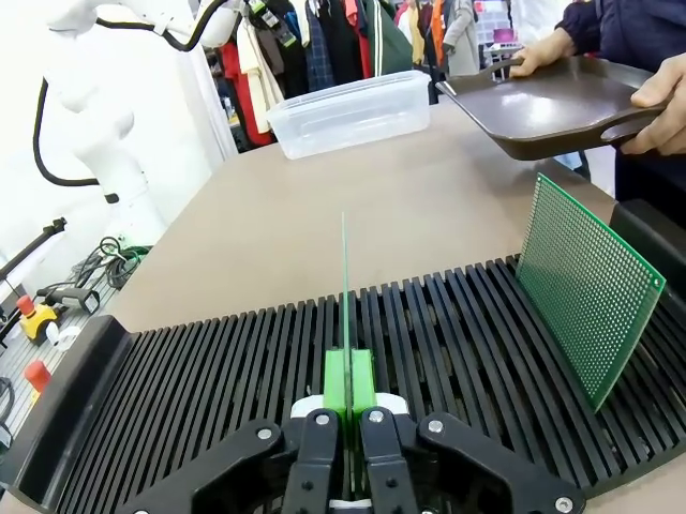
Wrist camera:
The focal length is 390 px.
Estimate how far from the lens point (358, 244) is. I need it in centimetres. It's 37.7 centimetres away.
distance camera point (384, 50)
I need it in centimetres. The depth is 156.7 centimetres.
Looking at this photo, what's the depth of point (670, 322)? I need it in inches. Maybe 6.7 inches.
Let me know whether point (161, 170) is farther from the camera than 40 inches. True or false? True
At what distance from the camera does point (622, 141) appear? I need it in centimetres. It's about 27.7 centimetres away.
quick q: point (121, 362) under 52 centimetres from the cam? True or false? True
